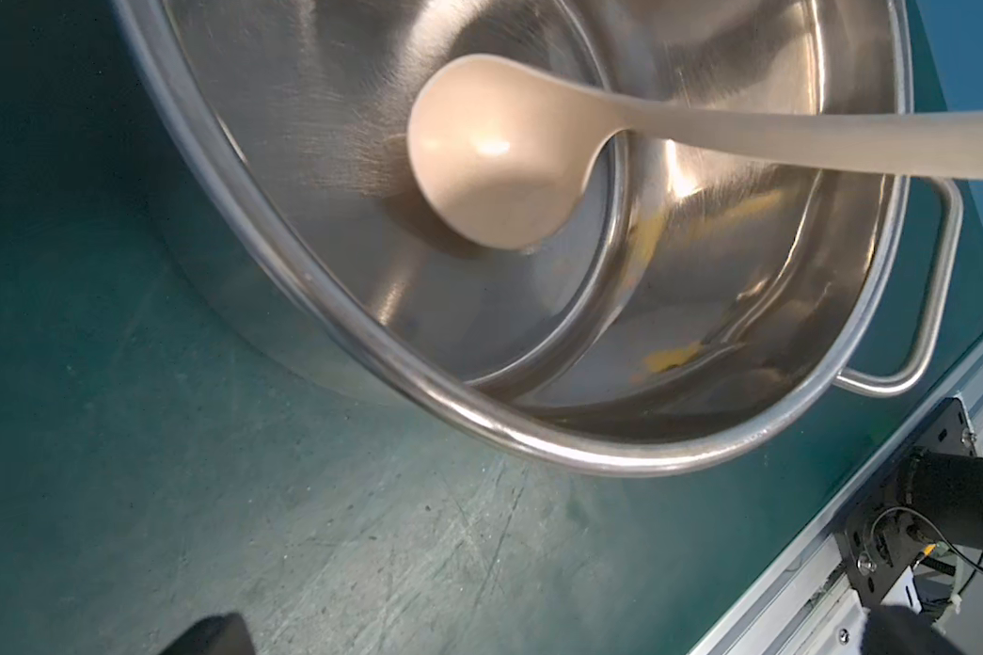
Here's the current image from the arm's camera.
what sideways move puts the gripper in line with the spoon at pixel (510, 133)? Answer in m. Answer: left 0.021 m
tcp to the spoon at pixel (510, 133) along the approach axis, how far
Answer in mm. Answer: 195 mm
